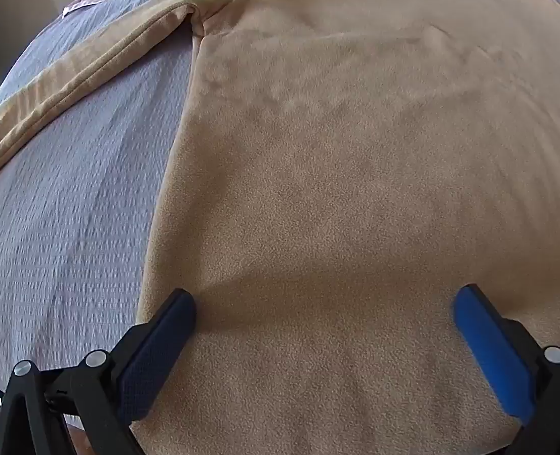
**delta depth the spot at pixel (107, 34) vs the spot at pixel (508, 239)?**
The spot at pixel (107, 34) is 12.0 cm farther back.

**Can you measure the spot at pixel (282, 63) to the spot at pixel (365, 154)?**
Around 8.1 cm, point to point.

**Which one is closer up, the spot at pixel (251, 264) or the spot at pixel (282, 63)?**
That would be the spot at pixel (251, 264).

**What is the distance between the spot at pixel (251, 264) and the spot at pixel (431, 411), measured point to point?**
roughly 8.7 cm

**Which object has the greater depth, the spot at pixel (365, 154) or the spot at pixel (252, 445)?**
The spot at pixel (365, 154) is more distant.

